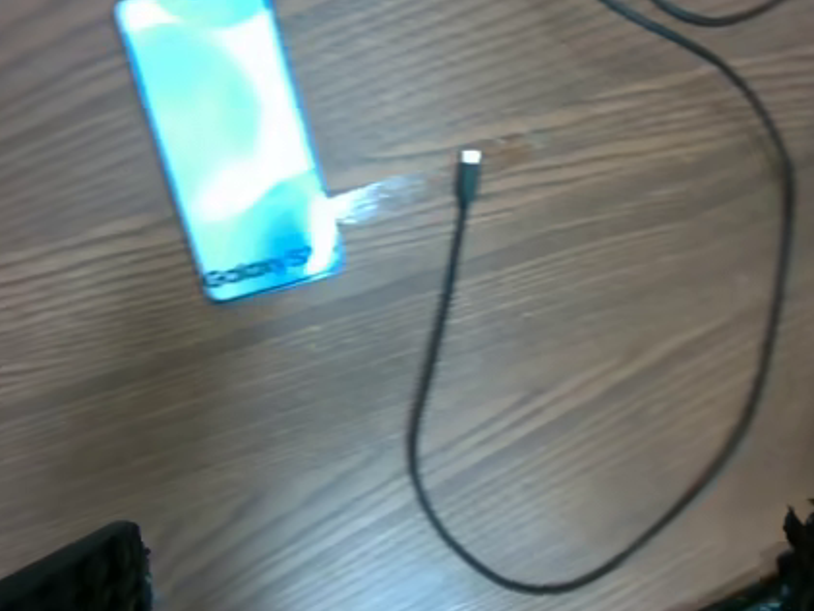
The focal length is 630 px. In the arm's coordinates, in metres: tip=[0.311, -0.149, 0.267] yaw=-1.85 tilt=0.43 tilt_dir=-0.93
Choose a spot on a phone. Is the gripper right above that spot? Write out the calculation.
Phone: at (200, 31)
Going straight down, the gripper lands at: (321, 335)
Gap right in the picture ~ -0.060 m
Gap up in the picture ~ 0.158 m
Picture right, in the arm's axes = (cos(yaw), sin(yaw)) = (cos(-1.85), sin(-1.85)) = (-0.276, -0.961)
Picture up, in the arm's axes = (-sin(yaw), cos(yaw)) = (0.961, -0.276)
Move = gap right * picture right + gap up * picture up = -0.060 * (-0.276, -0.961) + 0.158 * (0.961, -0.276) = (0.168, 0.014) m
Goal = tip + move = (0.311, -0.149) + (0.168, 0.014) = (0.479, -0.135) m
Length of the move = sqrt(0.168**2 + 0.014**2) = 0.169 m
Lined up (within 0.02 m)? 0.169 >= 0.02, so no
